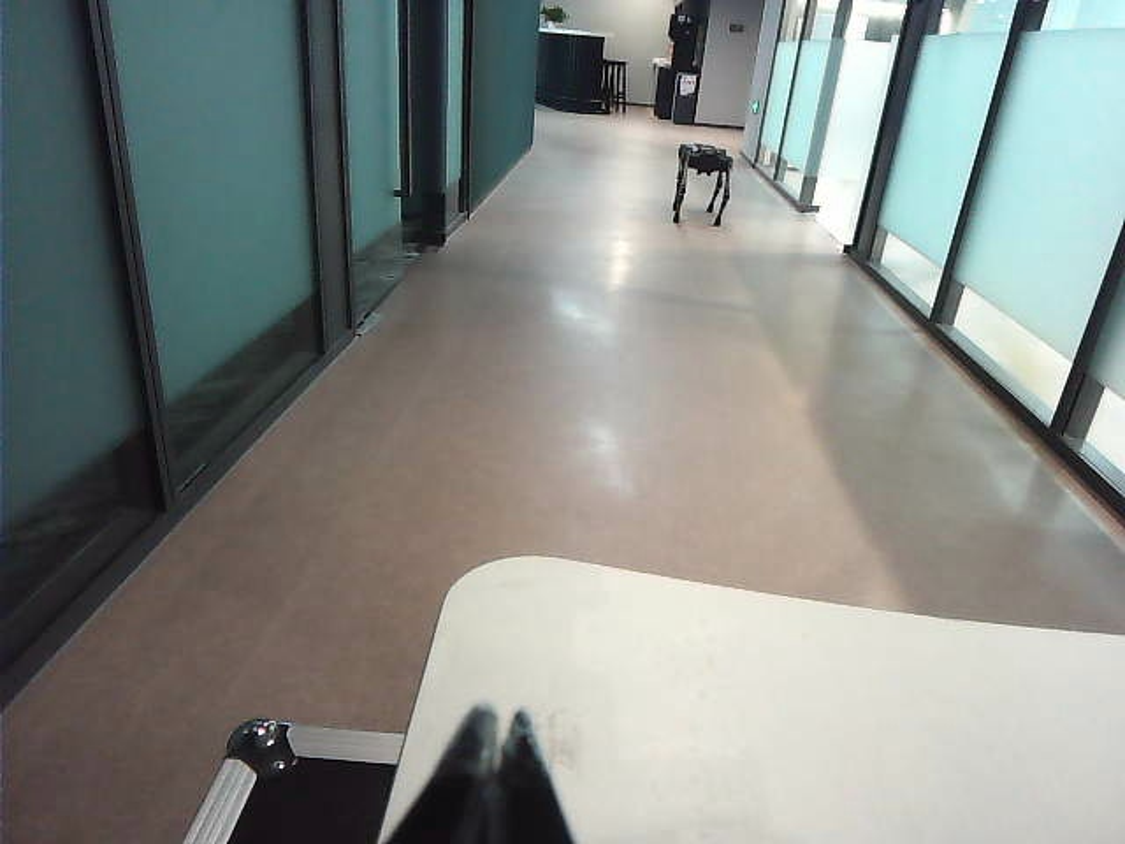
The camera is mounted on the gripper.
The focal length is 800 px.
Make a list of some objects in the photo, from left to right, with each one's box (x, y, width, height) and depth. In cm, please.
black bar stool: [603, 60, 25, 54], 811.1 cm
black coffee machine: [654, 0, 56, 120], 788.7 cm
black robot dog: [673, 144, 60, 83], 524.6 cm

